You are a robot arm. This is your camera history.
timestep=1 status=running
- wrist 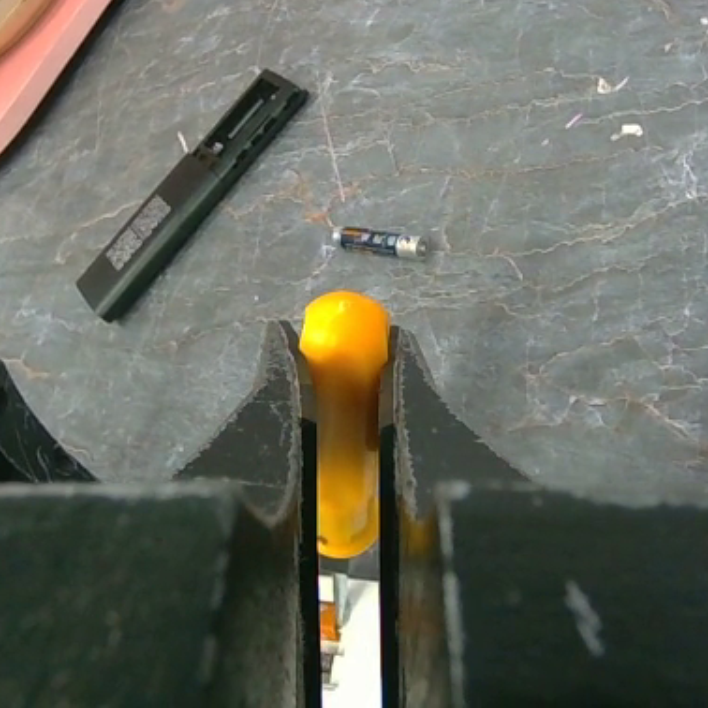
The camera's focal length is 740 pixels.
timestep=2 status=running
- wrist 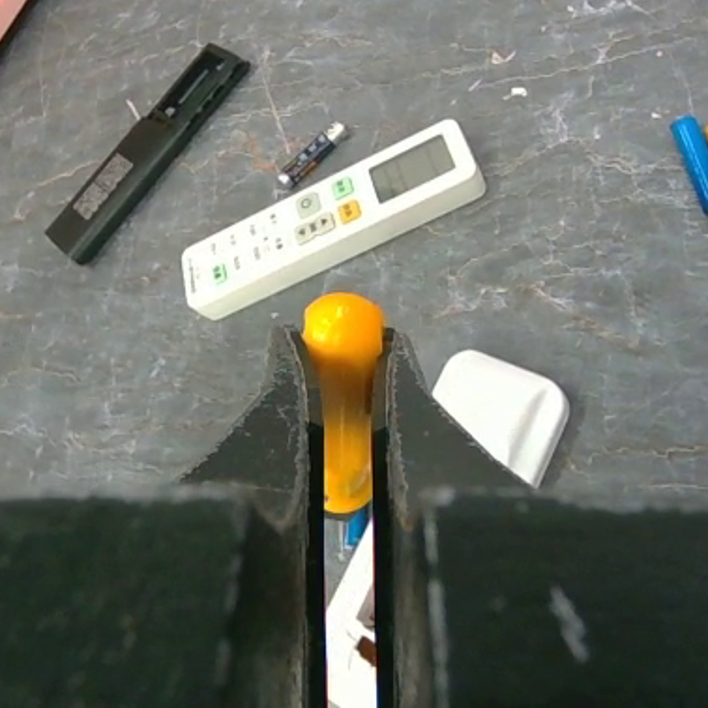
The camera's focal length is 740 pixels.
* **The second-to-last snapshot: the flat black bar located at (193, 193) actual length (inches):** 5.8
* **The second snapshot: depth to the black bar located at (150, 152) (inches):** 16.3
